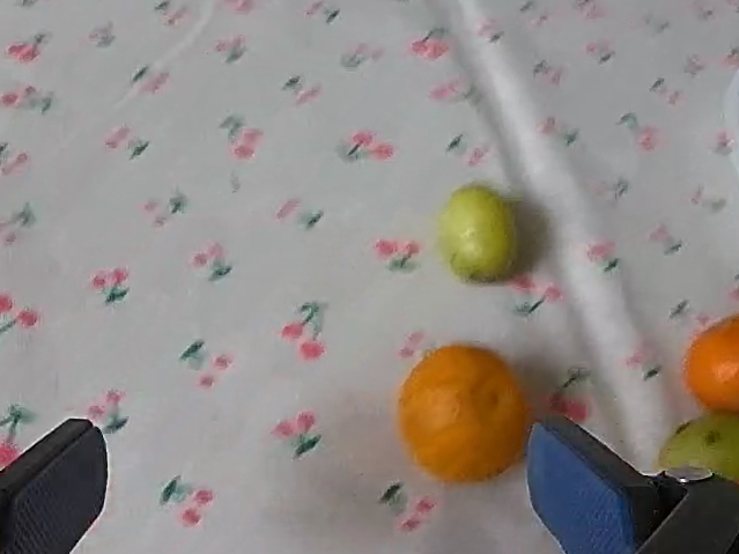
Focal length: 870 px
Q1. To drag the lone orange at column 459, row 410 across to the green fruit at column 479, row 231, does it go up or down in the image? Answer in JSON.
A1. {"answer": "up"}

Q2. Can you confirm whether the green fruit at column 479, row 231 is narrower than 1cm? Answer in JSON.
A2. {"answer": false}

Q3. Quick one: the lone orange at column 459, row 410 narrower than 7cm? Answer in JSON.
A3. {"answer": true}

